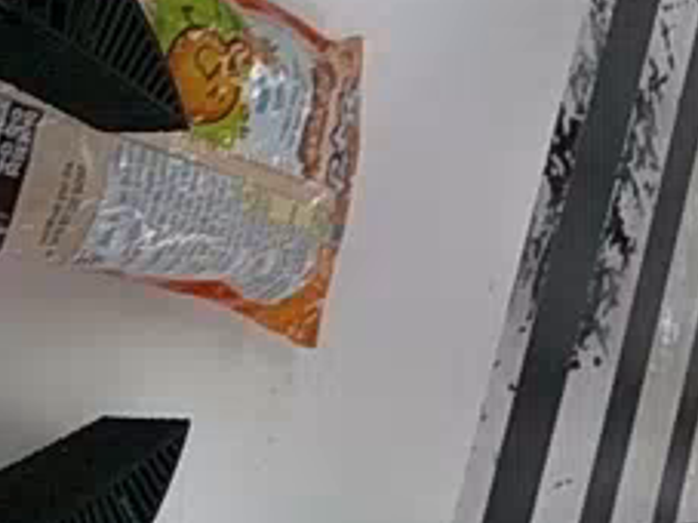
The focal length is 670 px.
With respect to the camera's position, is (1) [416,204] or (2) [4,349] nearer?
(2) [4,349]

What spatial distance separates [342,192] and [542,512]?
2.23m

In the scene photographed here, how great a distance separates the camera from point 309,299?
353 millimetres

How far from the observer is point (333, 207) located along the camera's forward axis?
0.34 m

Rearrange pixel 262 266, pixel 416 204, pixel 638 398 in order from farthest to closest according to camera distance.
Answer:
pixel 638 398 > pixel 416 204 > pixel 262 266

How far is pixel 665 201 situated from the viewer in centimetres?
270.5

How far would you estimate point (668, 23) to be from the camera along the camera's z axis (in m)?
2.51

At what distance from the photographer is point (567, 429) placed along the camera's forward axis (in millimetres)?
2319

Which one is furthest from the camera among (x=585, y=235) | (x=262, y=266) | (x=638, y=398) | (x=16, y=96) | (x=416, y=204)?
(x=638, y=398)

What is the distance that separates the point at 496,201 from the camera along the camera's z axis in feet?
1.75

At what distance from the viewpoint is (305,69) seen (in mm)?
310

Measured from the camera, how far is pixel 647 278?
2.67 meters

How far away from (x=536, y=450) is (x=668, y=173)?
132.9 cm

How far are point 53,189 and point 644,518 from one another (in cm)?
338.4

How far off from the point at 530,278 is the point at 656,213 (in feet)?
3.23

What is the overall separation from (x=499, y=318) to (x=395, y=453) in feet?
0.49

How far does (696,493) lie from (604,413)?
1.56m

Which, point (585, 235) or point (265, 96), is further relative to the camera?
point (585, 235)

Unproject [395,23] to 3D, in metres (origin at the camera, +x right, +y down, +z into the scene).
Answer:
(0.030, -0.153, 0.430)

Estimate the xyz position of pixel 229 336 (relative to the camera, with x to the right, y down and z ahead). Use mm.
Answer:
(-64, 41, 371)

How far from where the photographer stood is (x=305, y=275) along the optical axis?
1.105 ft

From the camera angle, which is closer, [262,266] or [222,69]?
[222,69]

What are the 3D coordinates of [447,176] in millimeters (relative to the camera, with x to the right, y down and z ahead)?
(73, -62, 485)
